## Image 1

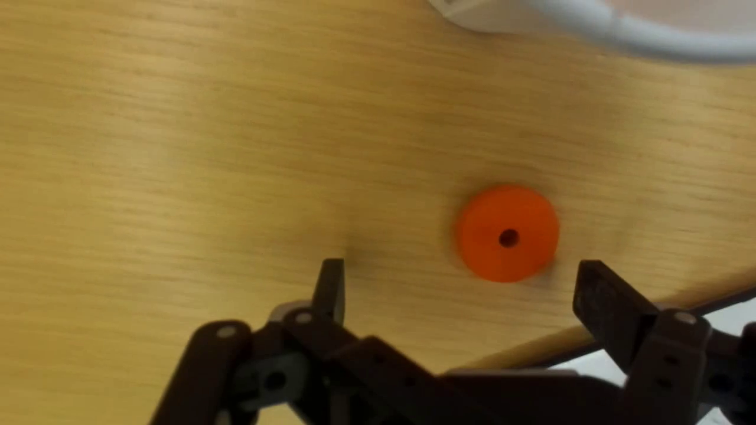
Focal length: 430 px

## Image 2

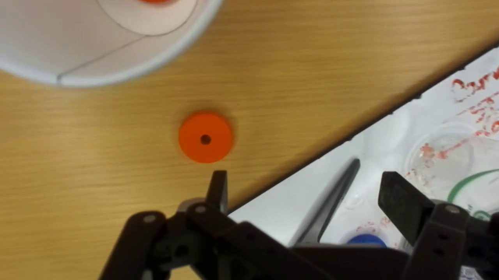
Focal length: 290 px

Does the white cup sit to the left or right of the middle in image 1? right
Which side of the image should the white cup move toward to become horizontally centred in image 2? right
